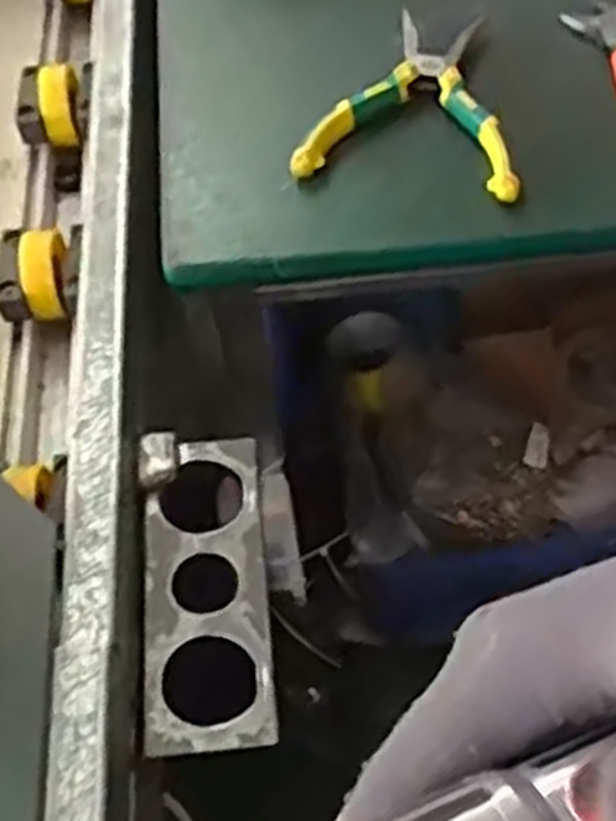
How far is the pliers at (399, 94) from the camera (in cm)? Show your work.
Edges: (290, 173), (518, 175)
Physical size across the line of sight ≈ 12.3 cm
Size in pixels = √((518 − 290)² + (175 − 173)²) = 228 px
Focal length ≈ 1000 px
Distance = focal length × physical size / size in pixels = 1000 × 12.3 / 228 = 53.9 cm
